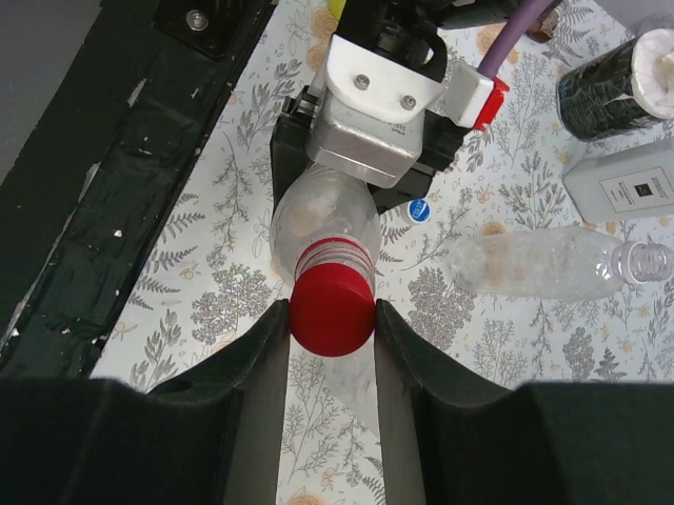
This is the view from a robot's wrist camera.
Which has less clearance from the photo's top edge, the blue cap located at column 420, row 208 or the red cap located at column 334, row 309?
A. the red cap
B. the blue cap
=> B.
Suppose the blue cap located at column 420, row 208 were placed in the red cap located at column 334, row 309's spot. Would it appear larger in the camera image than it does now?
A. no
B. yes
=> B.
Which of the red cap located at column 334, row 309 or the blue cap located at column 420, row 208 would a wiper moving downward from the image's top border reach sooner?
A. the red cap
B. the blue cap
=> B.
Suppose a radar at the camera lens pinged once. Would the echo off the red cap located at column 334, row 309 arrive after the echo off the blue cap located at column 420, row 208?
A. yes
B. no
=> B.
